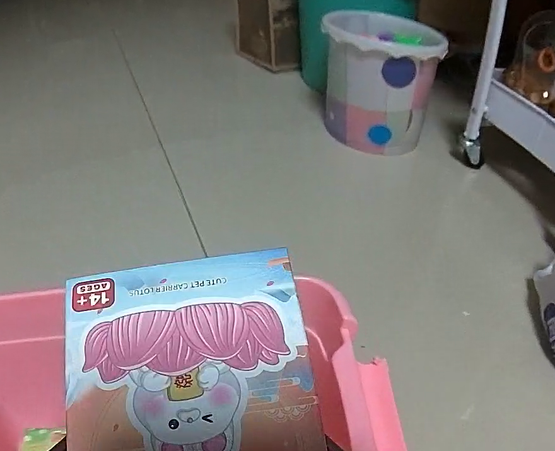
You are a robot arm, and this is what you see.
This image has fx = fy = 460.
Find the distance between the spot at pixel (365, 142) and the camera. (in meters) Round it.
0.70 metres
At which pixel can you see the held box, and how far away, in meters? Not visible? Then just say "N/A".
(191, 392), 0.10 metres
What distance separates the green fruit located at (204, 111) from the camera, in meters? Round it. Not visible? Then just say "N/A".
N/A
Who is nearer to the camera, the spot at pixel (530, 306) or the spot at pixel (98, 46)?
The spot at pixel (530, 306)
